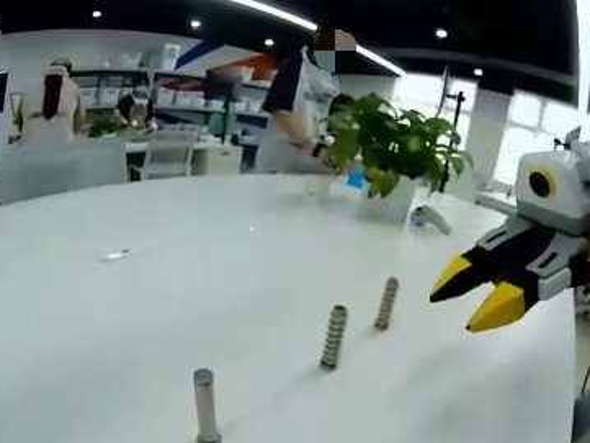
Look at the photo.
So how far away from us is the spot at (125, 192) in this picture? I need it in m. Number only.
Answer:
0.908
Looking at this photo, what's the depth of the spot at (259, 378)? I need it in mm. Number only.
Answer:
254
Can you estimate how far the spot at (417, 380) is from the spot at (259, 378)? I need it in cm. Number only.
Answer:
14.0
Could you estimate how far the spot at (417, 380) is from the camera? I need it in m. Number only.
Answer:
0.266
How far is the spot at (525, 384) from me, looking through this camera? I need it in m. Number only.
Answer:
0.263
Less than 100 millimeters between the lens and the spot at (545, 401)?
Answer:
no
